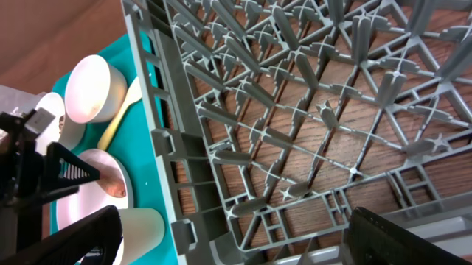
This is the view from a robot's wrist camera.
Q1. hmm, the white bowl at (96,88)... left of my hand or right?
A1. left

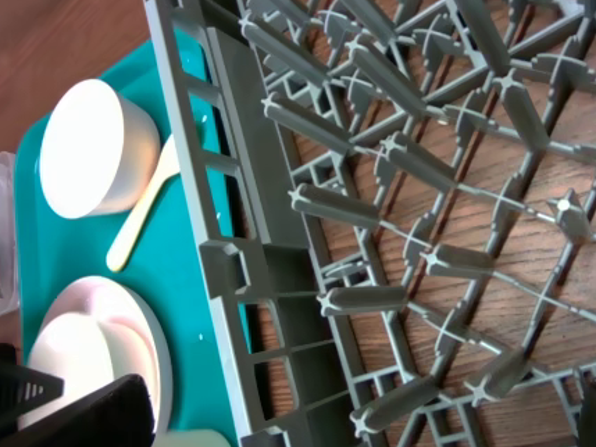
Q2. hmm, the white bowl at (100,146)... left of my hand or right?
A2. left

